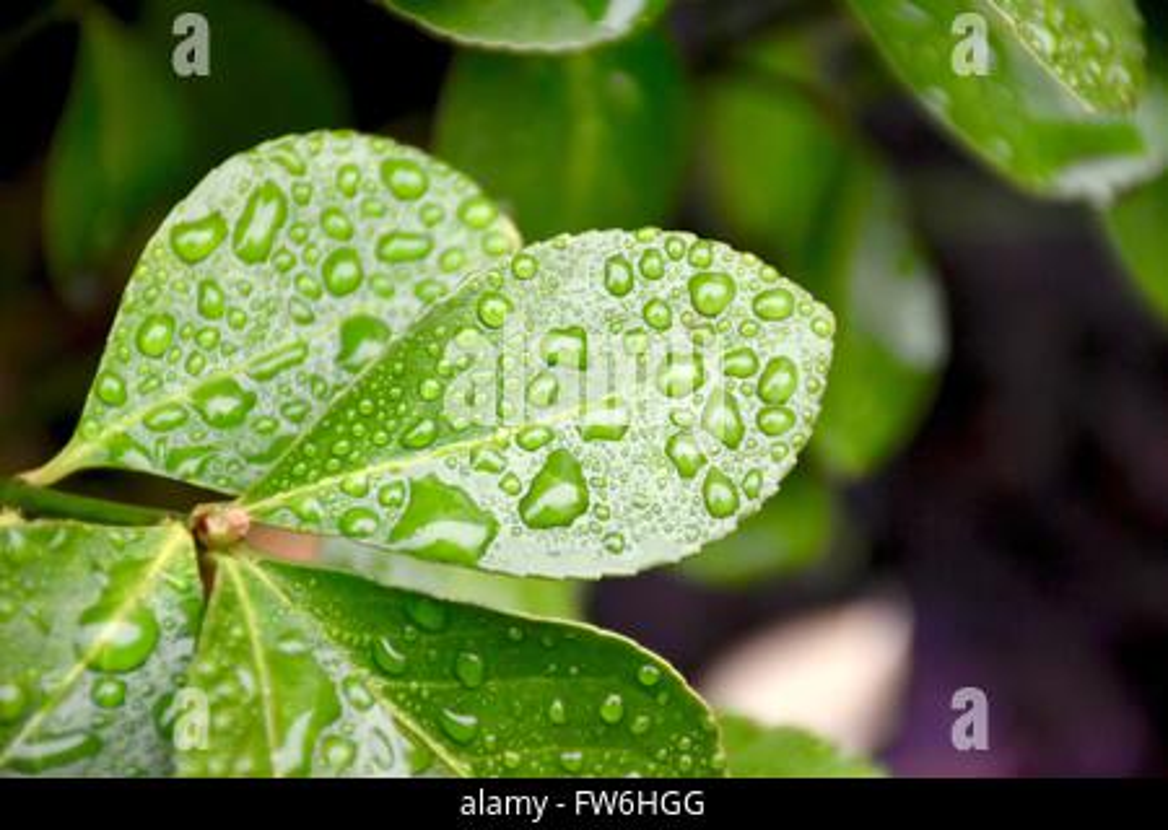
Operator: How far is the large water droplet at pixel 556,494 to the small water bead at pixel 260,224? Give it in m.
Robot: 0.036 metres
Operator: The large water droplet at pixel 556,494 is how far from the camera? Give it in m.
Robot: 0.166 metres
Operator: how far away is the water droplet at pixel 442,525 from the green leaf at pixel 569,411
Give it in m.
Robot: 0.013 metres
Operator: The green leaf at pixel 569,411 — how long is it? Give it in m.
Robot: 0.046 metres
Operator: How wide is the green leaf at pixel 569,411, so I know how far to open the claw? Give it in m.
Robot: 0.025 metres
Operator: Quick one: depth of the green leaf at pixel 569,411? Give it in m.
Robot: 0.168 metres
